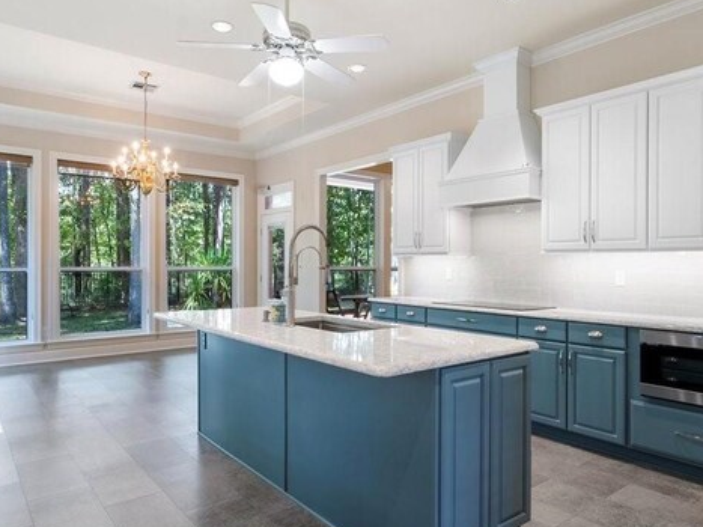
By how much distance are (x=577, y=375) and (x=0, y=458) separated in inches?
152

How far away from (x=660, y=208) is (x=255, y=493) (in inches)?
121

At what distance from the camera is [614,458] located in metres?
3.48

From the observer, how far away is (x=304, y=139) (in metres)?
7.22

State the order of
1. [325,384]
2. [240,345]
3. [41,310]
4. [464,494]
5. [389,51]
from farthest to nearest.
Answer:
[41,310]
[389,51]
[240,345]
[325,384]
[464,494]

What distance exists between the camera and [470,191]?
14.8 ft

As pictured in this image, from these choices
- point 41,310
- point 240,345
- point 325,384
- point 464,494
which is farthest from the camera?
point 41,310

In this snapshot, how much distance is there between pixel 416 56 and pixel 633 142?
1904mm

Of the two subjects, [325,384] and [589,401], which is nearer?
[325,384]

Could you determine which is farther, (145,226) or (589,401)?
(145,226)

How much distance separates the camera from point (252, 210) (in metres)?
8.33

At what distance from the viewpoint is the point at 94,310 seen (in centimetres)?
703

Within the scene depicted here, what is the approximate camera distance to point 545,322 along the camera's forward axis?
12.4 feet

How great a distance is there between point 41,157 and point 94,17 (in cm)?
334

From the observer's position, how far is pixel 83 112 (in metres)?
6.40

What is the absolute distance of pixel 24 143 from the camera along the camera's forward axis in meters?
6.44

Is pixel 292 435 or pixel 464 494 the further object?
pixel 292 435

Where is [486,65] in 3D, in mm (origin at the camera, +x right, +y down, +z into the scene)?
(1155, -1685, 4604)

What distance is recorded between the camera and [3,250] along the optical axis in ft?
20.9

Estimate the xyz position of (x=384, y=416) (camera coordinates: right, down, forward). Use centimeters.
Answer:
(14, 66, 226)

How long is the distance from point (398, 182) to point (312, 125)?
72.9 inches

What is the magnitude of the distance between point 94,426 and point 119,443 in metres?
0.50

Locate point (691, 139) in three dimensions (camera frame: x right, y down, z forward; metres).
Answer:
(2.11, -0.77, 3.34)
